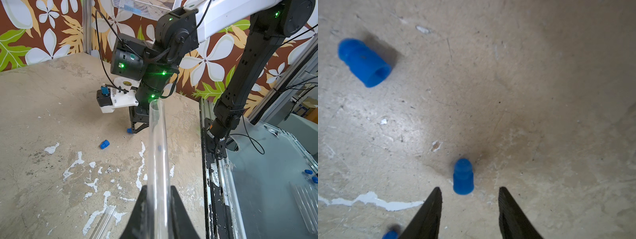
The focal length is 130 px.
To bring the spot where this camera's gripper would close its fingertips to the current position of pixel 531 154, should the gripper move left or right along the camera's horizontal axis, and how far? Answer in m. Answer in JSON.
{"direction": "right", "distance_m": 0.050}

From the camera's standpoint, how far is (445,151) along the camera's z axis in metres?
0.101

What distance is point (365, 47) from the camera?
6.6 cm

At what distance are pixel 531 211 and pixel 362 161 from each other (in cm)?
15.7

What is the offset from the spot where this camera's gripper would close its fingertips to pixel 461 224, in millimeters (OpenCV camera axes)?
(-10, 45, 35)

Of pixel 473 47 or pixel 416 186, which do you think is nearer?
pixel 473 47

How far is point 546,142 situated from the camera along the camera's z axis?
113 mm

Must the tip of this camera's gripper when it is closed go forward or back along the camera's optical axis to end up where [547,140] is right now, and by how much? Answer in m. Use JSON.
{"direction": "forward", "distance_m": 0.017}

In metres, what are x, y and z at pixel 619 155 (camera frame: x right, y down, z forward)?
(0.130, 0.031, 0.131)

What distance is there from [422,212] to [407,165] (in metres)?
0.041

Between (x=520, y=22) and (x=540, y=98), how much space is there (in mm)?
48

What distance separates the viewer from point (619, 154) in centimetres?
13.1

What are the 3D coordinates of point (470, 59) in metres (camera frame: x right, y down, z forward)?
(-0.004, -0.035, 0.083)

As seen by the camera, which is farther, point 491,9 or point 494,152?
point 494,152

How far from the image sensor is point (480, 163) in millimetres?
110

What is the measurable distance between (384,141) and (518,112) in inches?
3.84

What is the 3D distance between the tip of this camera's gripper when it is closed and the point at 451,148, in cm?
3.4

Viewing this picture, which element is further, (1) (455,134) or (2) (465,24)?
(1) (455,134)

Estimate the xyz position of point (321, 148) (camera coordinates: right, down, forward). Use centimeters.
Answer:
(-10.7, 1.8, 8.5)

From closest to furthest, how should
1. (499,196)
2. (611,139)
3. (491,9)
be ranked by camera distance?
(491,9) → (499,196) → (611,139)

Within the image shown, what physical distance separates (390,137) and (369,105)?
24mm

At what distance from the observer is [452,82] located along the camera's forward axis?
0.280 feet

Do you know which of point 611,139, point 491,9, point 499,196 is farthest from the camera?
point 611,139

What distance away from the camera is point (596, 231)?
16.8cm

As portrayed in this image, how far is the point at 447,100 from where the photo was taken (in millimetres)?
89

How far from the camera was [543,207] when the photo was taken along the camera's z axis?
14.0cm

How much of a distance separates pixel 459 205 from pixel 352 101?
0.112 meters
